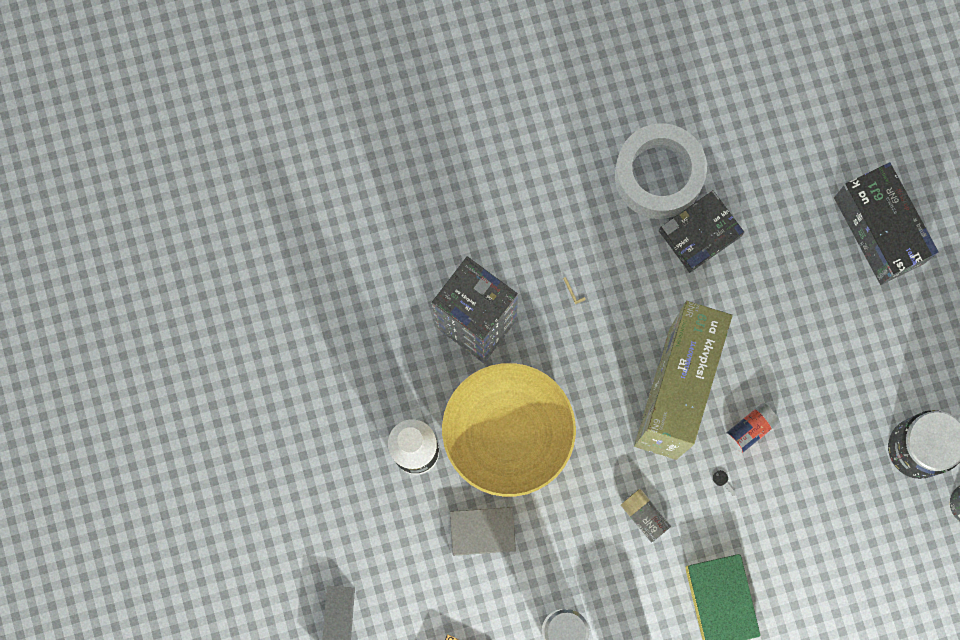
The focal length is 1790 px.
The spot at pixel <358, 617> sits 7.3 feet from the camera.
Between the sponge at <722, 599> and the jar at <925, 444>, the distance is 1.0 feet.
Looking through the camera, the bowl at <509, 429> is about 7.4 feet away.
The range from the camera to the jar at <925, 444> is 7.1 feet.
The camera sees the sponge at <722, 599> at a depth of 7.2 feet.
